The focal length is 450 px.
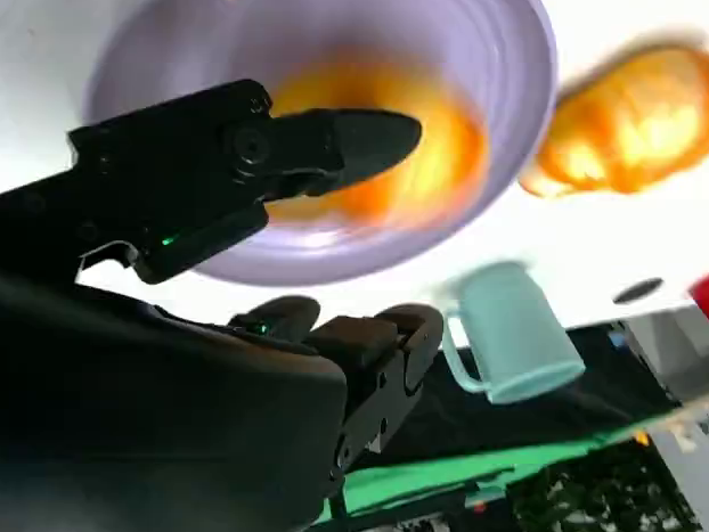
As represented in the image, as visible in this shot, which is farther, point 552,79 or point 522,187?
point 522,187

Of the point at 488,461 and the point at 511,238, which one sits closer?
the point at 511,238

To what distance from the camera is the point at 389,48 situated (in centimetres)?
17.9

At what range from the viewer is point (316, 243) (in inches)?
10.48

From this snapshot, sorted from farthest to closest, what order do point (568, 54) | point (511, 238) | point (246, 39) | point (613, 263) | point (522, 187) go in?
1. point (613, 263)
2. point (511, 238)
3. point (522, 187)
4. point (568, 54)
5. point (246, 39)

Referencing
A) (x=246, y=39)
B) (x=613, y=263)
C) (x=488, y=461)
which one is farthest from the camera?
(x=488, y=461)

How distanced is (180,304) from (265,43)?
19.8 cm

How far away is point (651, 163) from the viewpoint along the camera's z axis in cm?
22.2

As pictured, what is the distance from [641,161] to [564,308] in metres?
0.312

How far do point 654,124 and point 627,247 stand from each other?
0.233m

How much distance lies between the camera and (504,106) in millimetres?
210

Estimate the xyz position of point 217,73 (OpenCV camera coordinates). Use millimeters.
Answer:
(-53, -75, 172)

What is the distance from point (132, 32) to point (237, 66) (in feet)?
0.121

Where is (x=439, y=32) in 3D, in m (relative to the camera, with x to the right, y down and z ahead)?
(0.034, -0.093, 0.177)

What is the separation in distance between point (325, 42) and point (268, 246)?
117 millimetres

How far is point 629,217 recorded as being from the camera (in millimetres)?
357

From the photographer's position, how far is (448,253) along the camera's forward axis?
33.8 centimetres

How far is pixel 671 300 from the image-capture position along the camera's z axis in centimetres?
57.5

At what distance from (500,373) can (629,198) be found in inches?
6.44

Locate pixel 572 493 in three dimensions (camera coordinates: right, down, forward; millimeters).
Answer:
(1723, 1806, 3480)

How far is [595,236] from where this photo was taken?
1.218 ft

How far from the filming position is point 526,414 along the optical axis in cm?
81.5

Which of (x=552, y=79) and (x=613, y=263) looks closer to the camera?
(x=552, y=79)
